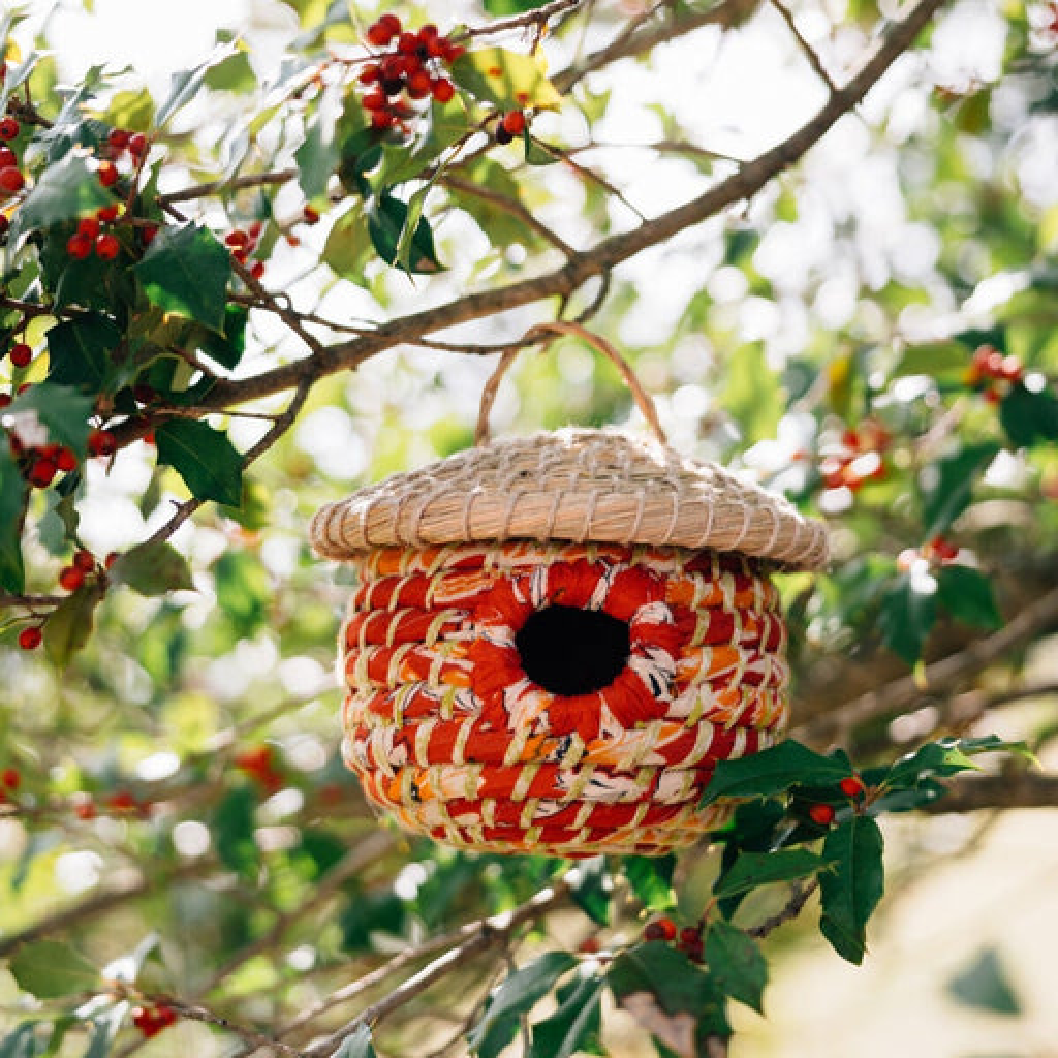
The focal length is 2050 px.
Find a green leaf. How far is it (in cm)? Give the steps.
Pixel: (852, 885)
Edge pixels: (844, 957), (858, 817)
Span in the image = √((858 - 844)² + (957 - 817)²) = 141 px
True span ≈ 4.7 cm
Distance from the camera = focal length · true span / span in the image = 2050 · 4.7 / 141 = 68.3 cm
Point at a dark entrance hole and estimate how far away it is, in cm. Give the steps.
Pixel: (573, 649)
Edge pixels: (515, 643), (629, 649)
Span in the image = √((629 - 515)² + (649 - 643)²) = 114 px
True span ≈ 4.1 cm
Distance from the camera = focal length · true span / span in the image = 2050 · 4.1 / 114 = 73.7 cm
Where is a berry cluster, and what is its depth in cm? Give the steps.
Pixel: (406, 71)
Edge pixels: (379, 127), (426, 25)
Span in the image = √((426 - 379)² + (127 - 25)²) = 112 px
True span ≈ 4.0 cm
Distance from the camera = focal length · true span / span in the image = 2050 · 4.0 / 112 = 73.2 cm
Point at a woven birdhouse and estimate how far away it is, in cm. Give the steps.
Pixel: (561, 641)
Edge pixels: (346, 691), (821, 563)
Span in the image = √((821 - 346)² + (691 - 563)²) = 492 px
True span ≈ 17.1 cm
Distance from the camera = focal length · true span / span in the image = 2050 · 17.1 / 492 = 71.2 cm
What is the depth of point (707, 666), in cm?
71.3
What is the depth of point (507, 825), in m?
0.71
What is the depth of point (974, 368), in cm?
96.9
